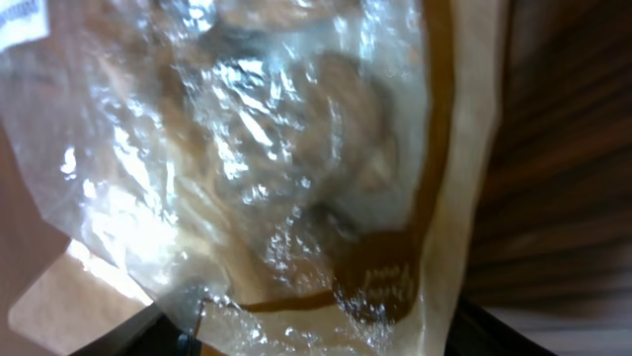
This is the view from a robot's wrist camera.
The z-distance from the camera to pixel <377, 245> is 0.086 meters.
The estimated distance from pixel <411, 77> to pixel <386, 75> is 0.006 meters.
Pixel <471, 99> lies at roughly 0.071 meters from the camera.
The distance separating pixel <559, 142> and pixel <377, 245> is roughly 0.047 meters.
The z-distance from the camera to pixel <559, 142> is 0.063 meters.
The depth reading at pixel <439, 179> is 0.080 meters.
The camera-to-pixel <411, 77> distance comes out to 0.074 meters.
